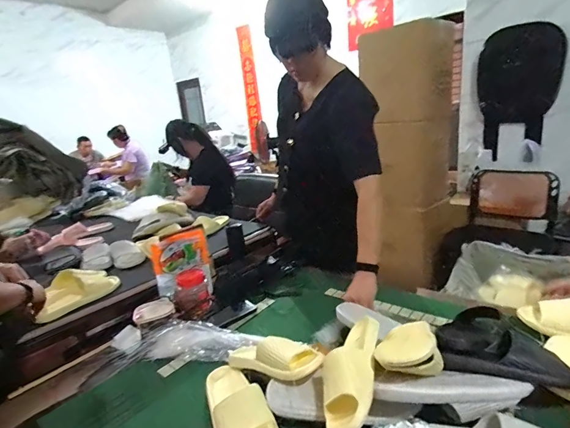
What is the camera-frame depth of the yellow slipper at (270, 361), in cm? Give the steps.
Edges: (235, 350), (314, 371)
Physical span across the line of sight ≈ 17.6 cm
Apparent span = √((314 − 235)² + (371 − 350)²) = 82 px
Focal length ≈ 350 px
Distance = focal length × physical span ÷ apparent span = 350 × 17.6 ÷ 82 = 75.1 cm
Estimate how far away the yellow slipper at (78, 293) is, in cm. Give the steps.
Edges: (35, 320), (120, 279)
Physical span across the line of sight ≈ 28.2 cm
Apparent span = √((120 − 35)² + (320 − 279)²) = 94 px
Distance = focal length × physical span ÷ apparent span = 350 × 28.2 ÷ 94 = 105.0 cm
